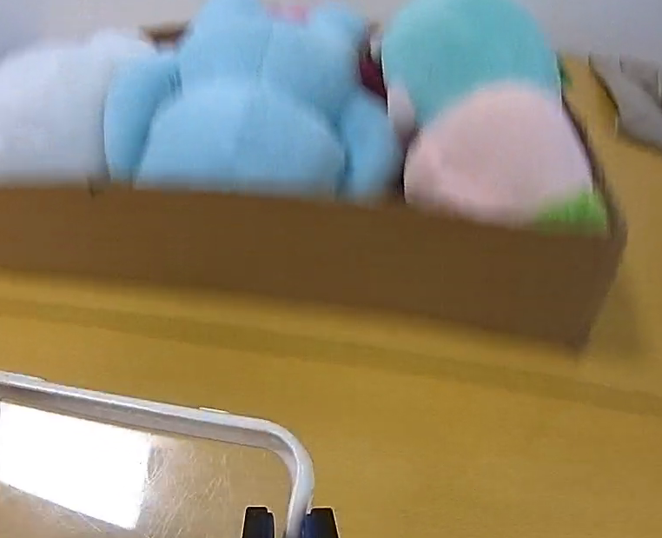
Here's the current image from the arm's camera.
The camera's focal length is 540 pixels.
How far is the point at x=437, y=451 from where the picture was taken? A rough figure will do.
Answer: The point at x=437, y=451 sits 22 centimeters from the camera.
How far is the point at x=277, y=124 from where the picture was taken? A rough figure will do.
Answer: The point at x=277, y=124 sits 27 centimeters from the camera.
How far is the point at x=313, y=448 from where the picture was taken? A rough figure will do.
Answer: The point at x=313, y=448 sits 23 centimeters from the camera.
How far is the point at x=555, y=527 from where the picture was taken? A rough figure will do.
Answer: The point at x=555, y=527 sits 19 centimeters from the camera.
How far is the point at x=187, y=367 from where the picture was taken? A rough figure will do.
Answer: The point at x=187, y=367 sits 26 centimeters from the camera.
How far is the point at x=508, y=145 from where the picture was taken? A rough figure will do.
Answer: The point at x=508, y=145 sits 23 centimeters from the camera.
Compute the depth of the point at x=480, y=93 in camera coordinates. A rough figure will do.
Answer: In camera coordinates, the point at x=480, y=93 has a depth of 24 centimeters.
